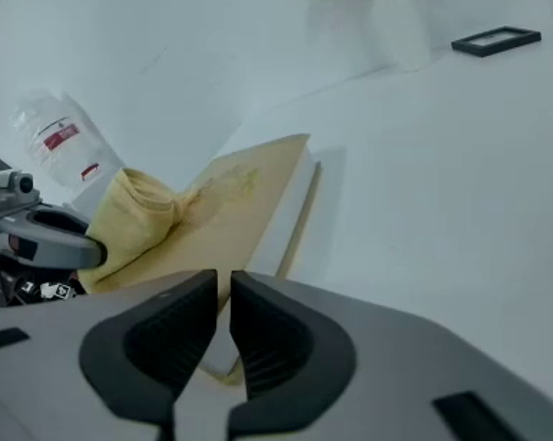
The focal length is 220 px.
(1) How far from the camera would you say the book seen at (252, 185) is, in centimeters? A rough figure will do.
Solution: ~20 cm
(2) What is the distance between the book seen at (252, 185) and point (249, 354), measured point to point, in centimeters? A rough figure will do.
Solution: ~14 cm
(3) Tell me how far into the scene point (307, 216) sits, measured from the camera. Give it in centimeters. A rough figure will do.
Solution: ~21 cm
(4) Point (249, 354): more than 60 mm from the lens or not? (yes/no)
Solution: yes
